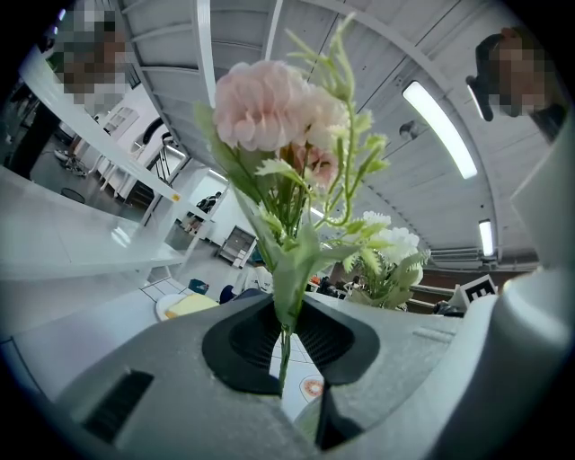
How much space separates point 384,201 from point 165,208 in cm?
349.1

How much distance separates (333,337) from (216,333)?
6.0 centimetres

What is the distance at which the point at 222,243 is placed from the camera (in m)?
4.17

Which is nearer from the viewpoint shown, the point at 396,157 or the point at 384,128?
the point at 384,128

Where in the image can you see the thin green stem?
(286, 346)

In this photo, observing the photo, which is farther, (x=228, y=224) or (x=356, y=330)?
(x=228, y=224)

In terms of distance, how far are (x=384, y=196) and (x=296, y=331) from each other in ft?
9.92

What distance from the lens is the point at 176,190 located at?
1.13 meters

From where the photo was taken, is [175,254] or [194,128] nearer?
[194,128]

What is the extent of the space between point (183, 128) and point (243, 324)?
4.004 ft

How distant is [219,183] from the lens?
4.00 m

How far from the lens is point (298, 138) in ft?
0.28

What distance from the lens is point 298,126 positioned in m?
0.08

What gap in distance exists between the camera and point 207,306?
30.1 centimetres

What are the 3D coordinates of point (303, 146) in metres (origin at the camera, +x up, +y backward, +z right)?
(0.058, -0.090, 0.012)

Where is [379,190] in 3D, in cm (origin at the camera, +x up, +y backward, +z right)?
(68.9, -228.1, 178.9)

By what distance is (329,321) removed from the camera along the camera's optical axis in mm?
64

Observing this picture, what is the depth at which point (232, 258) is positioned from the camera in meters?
4.26
